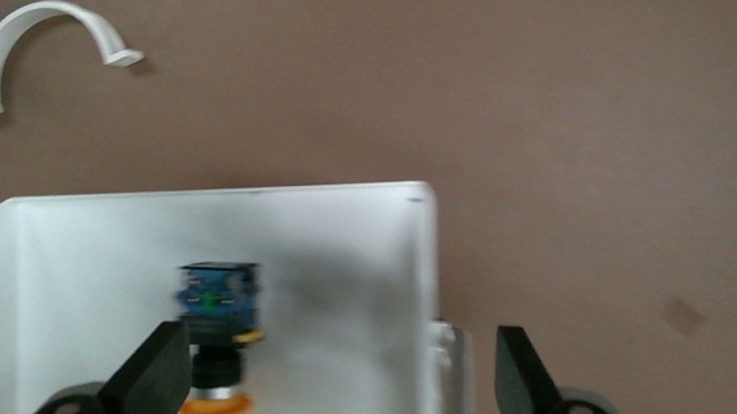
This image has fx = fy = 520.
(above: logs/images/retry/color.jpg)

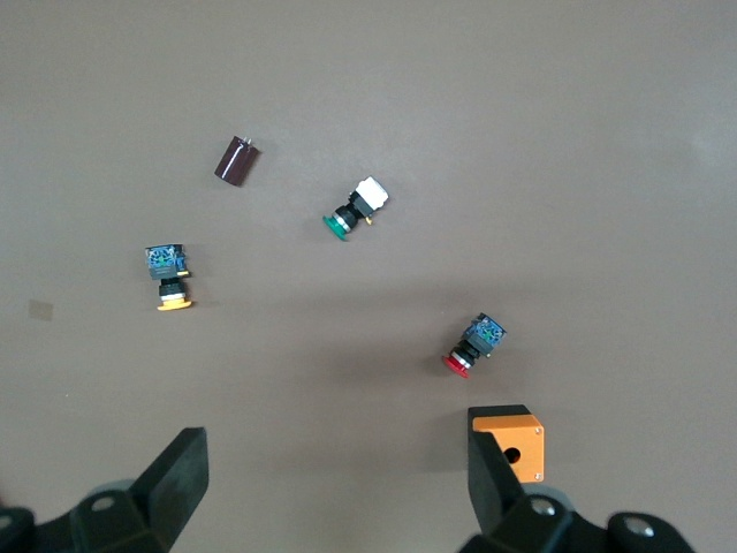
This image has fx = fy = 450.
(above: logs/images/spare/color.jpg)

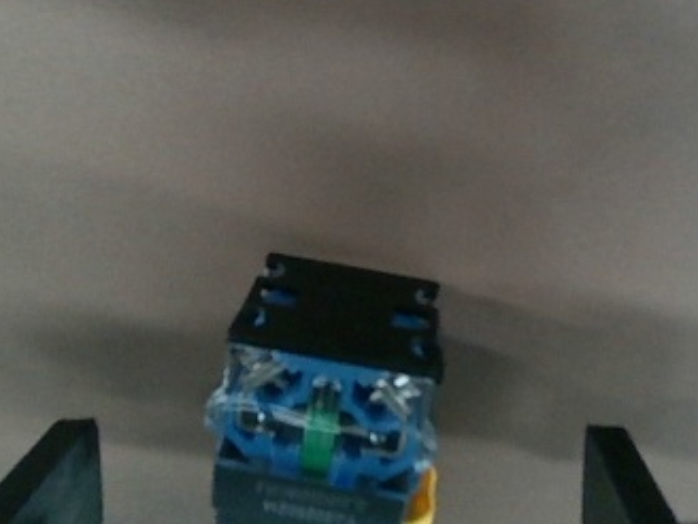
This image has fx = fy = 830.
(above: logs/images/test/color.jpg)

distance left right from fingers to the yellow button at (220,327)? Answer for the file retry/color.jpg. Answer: About 7.3 centimeters left, I think.
